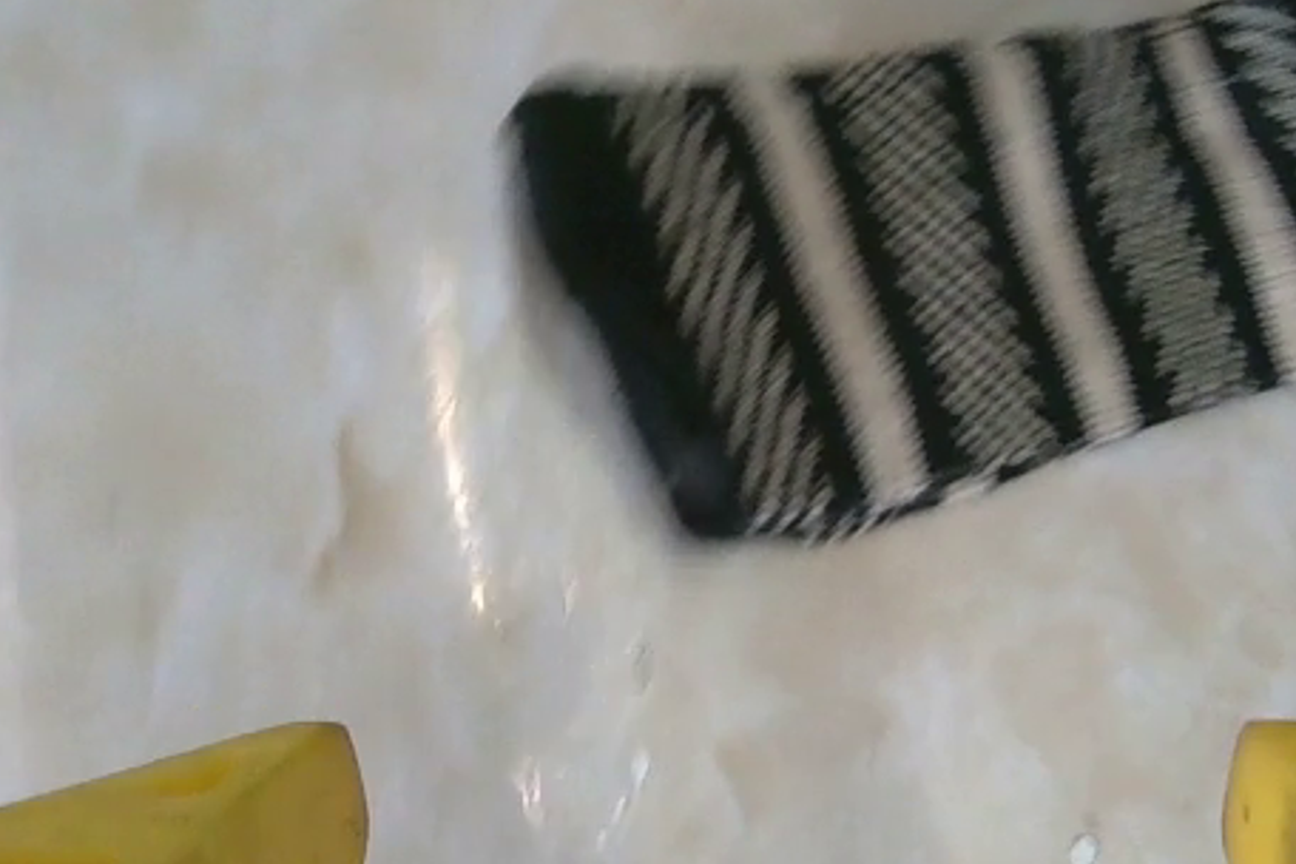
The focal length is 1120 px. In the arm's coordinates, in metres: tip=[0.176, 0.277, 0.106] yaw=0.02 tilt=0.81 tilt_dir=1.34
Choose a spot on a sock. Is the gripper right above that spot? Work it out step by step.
Sock: at (888, 282)
Going straight down, the gripper lands at: (642, 759)
Offset right in the picture ≈ 0.040 m
Offset up in the picture ≈ 0.081 m
Picture right, in the arm's axes = (cos(yaw), sin(yaw)) = (cos(0.02), sin(0.02)) = (1.000, 0.020)
Picture up, in the arm's axes = (-sin(yaw), cos(yaw)) = (-0.020, 1.000)
Move = offset right × picture right + offset up × picture up = 0.040 × (1.000, 0.020) + 0.081 × (-0.020, 1.000) = (0.038, 0.082) m
Goal = tip + move = (0.176, 0.277) + (0.038, 0.082) = (0.214, 0.359) m
Length of the move = √(0.038² + 0.082²) = 0.090 m
Lined up (within 0.02 m)? 0.090 ≥ 0.02, so no
